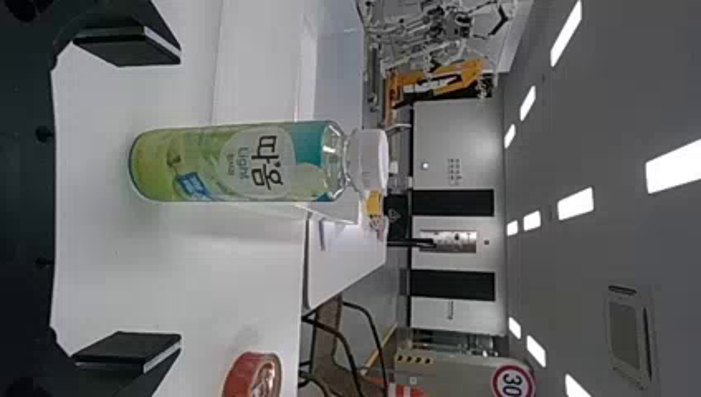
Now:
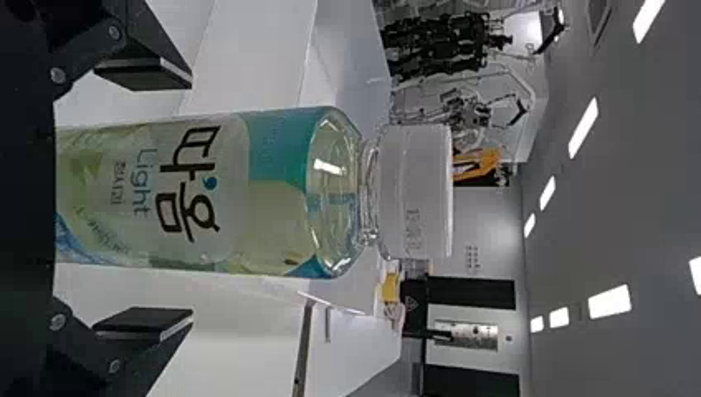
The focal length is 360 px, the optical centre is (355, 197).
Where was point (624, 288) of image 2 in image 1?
[588, 190]
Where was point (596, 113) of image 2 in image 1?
[580, 16]
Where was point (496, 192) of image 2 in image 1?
[478, 104]
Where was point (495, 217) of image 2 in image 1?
[476, 130]
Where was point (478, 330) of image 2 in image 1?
[459, 236]
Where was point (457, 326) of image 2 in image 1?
[439, 234]
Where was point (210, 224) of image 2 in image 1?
[279, 181]
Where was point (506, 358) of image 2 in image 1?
[484, 259]
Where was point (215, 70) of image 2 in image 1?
[235, 61]
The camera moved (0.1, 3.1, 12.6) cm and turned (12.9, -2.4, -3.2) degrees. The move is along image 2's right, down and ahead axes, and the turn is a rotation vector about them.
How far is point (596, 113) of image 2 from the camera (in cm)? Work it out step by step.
Match in image 1: (580, 16)
Lens distortion: small
With the camera's turn undone = (580, 16) rotated by (-12.9, 2.4, 3.2) degrees = (590, 117)
Shift in x = 590 − 596 = -6 px, too small to triangulate
Depth ≈ 463.0 cm
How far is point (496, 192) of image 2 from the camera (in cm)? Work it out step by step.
Match in image 1: (478, 104)
Lens distortion: small
With the camera's turn undone = (478, 104) rotated by (-12.9, 2.4, 3.2) degrees = (494, 193)
Shift in x = 494 − 496 = -2 px, too small to triangulate
Depth ≈ 792.9 cm
